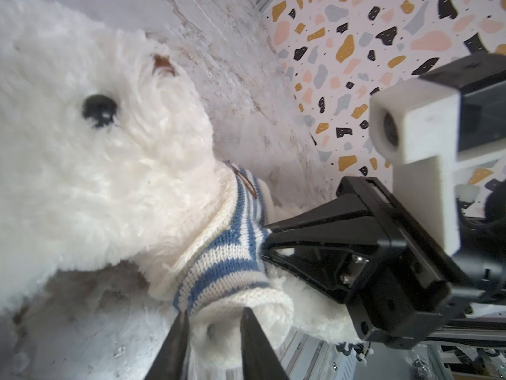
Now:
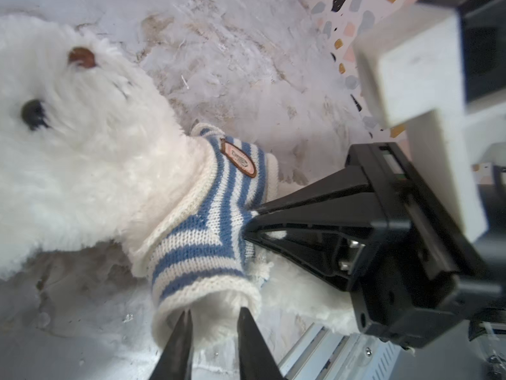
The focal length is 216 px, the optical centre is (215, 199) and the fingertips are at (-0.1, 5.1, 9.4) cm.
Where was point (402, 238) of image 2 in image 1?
[400, 254]
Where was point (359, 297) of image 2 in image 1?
[358, 307]
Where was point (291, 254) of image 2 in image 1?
[298, 269]
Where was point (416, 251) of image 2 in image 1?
[408, 265]
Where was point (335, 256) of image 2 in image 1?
[337, 271]
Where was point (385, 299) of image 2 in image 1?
[384, 307]
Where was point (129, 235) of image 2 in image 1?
[158, 251]
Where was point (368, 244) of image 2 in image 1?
[371, 260]
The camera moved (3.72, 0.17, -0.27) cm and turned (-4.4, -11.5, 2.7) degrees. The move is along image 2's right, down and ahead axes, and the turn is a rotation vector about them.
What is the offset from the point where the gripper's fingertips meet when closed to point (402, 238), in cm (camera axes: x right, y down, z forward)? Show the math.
Match in image 1: (400, 254)
Lens distortion: small
Corrected for the turn = (400, 254) rotated by (4.4, 11.5, -2.7) degrees = (490, 236)
Disparity in x = 490 - 402 = 88 px
Pixels from centre = 490 - 215 = 275 px
Depth = (focal length · move right - pixels from centre · move ahead) / disparity = (216 · 3.72 - 275 · (-0.27)) / 88 = (803.52 - (-74.25)) / 88 = 877.77 / 88 = 10.0 cm
Right of the camera ≈ 8.7 cm
Down from the camera ≈ 1.6 cm
Offset = (right, down, depth) - fingertips = (8.7, 1.6, 10.0) - (-0.1, 5.1, 9.4) = (8.8, -3.5, 0.6) cm
Between the fingers? no
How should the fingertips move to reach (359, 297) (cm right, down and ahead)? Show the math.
Match in image 1: (358, 307)
Lens distortion: small
Corrected for the turn = (358, 307) rotated by (4.4, 11.5, -2.7) degrees = (429, 295)
Disparity in x = 429 - 359 = 70 px
Pixels from centre = 429 - 215 = 214 px
Depth = (focal length · move right - pixels from centre · move ahead) / disparity = (216 · 3.72 - 214 · (-0.27)) / 70 = (803.52 - (-57.78)) / 70 = 861.3 / 70 = 12.3 cm
Right of the camera ≈ 8.2 cm
Down from the camera ≈ 5.2 cm
Offset = (right, down, depth) - fingertips = (8.2, 5.2, 12.3) - (-0.1, 5.1, 9.4) = (8.3, 0.1, 2.9) cm
Between the fingers? no
